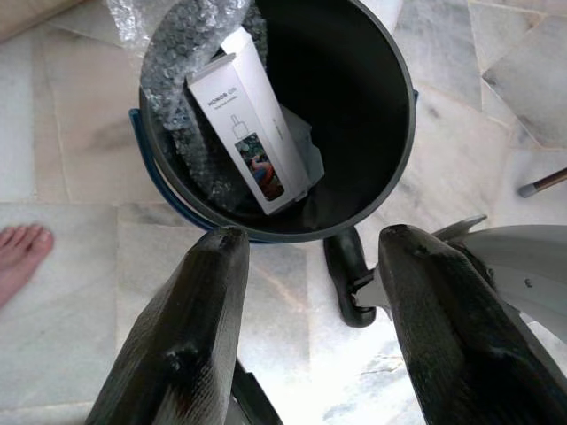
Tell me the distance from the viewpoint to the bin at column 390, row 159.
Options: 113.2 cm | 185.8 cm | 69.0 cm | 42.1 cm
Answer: 42.1 cm
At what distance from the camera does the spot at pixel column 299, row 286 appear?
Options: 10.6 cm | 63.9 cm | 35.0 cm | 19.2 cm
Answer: 63.9 cm
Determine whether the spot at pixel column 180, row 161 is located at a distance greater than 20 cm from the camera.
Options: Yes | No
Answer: Yes
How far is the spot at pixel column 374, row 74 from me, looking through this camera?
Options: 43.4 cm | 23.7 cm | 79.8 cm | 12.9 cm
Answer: 43.4 cm
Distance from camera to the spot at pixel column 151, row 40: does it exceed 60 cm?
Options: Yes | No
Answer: No
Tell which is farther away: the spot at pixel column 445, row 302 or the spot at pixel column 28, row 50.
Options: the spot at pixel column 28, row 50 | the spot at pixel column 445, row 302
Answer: the spot at pixel column 28, row 50
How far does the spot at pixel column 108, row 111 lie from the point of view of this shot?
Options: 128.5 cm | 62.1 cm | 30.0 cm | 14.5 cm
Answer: 62.1 cm
